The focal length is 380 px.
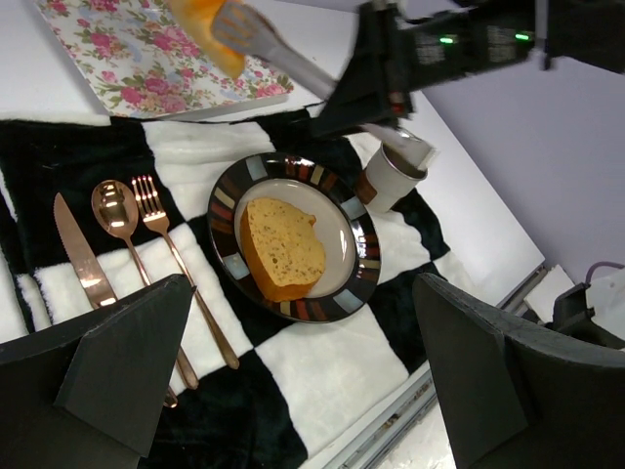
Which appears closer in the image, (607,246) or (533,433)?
(533,433)

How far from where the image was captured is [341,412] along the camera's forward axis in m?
0.383

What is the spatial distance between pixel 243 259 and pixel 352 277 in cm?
13.6

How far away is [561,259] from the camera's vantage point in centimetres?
77.1

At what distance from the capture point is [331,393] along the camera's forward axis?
38.7 centimetres

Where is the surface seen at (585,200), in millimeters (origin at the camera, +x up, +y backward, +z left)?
(74, -713, -510)

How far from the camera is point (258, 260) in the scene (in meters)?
0.386

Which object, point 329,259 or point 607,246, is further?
point 607,246

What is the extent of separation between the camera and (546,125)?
72.2 cm

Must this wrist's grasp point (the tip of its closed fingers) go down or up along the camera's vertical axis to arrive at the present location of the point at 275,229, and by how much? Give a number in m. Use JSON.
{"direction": "up", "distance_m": 0.028}

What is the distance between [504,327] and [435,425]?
0.411 metres

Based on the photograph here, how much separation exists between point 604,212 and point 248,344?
0.700 metres

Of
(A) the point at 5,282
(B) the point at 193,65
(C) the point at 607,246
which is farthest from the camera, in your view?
(C) the point at 607,246

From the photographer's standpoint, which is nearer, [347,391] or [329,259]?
[347,391]

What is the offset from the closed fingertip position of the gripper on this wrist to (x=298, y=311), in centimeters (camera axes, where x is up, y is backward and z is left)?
(-5.8, -24.9, 1.2)

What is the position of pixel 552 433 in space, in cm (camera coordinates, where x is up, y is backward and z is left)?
(-3.3, -6.4, -4.0)

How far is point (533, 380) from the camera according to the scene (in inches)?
2.63

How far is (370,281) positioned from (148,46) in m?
0.427

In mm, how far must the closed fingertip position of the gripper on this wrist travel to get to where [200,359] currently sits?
234

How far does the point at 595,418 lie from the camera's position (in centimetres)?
5.5

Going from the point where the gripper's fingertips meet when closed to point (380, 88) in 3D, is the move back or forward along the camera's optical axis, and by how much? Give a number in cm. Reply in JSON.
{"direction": "forward", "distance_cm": 19.0}

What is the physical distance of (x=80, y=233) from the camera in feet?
1.106

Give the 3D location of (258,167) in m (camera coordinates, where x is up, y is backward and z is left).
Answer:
(0.088, -0.464, 0.069)

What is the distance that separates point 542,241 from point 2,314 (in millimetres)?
868

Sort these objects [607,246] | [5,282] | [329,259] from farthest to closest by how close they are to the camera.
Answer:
[607,246]
[329,259]
[5,282]

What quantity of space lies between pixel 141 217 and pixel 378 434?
0.329 m

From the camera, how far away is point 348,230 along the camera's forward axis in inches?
19.57
